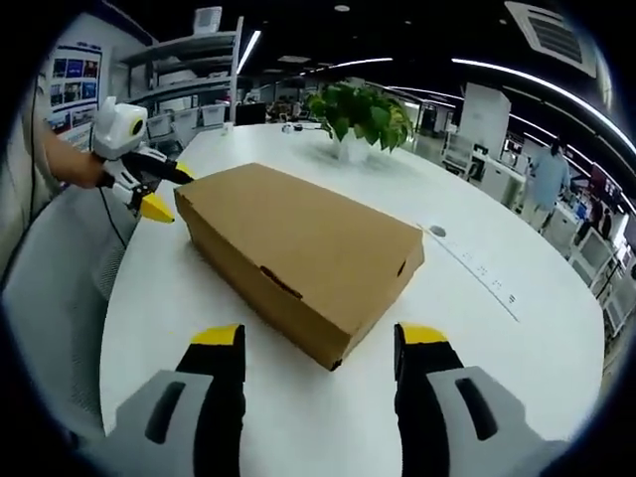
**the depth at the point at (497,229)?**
43.5 cm.

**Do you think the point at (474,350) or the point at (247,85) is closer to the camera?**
the point at (474,350)

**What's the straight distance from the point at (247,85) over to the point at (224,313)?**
Estimated: 687.8 cm.

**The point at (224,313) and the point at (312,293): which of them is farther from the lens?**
The point at (224,313) is further away.

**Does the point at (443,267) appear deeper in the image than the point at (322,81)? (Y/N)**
N

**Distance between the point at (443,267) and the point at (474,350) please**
Roughly 15.2 cm.

